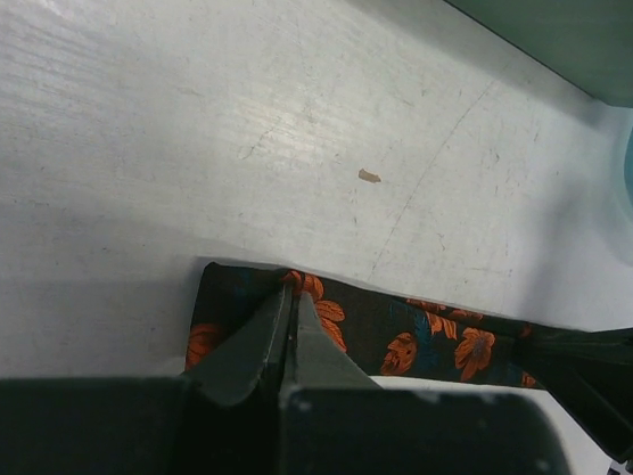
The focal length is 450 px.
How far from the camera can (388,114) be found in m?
0.166

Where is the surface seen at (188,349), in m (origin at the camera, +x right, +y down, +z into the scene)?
(-0.039, 0.034, 0.134)

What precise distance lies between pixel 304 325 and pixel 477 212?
14.8 centimetres

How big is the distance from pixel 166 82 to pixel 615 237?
0.403m

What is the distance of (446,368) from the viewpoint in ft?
0.779

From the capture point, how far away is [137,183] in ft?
0.372

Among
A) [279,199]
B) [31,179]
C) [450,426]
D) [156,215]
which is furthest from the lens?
[279,199]

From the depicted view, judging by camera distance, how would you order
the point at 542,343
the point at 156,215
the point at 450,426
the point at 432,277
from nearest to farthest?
the point at 450,426, the point at 156,215, the point at 432,277, the point at 542,343

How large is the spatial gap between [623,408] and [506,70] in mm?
192

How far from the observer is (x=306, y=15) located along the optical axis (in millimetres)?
132

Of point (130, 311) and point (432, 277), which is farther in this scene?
point (432, 277)

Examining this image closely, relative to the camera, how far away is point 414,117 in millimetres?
176

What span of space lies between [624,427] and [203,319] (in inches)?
9.60

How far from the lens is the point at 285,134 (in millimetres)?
139

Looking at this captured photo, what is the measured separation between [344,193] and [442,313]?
0.325ft

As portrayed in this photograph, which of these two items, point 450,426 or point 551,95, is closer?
point 450,426

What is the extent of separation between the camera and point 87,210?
107mm

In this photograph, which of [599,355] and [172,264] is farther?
[599,355]

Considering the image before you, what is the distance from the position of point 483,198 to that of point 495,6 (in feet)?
0.315

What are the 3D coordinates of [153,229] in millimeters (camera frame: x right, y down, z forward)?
(-44, -2, 119)

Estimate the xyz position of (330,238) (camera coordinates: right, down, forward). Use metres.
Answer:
(0.005, 0.000, 0.164)

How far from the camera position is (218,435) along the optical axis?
0.046 metres

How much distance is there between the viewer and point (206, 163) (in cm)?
12.4
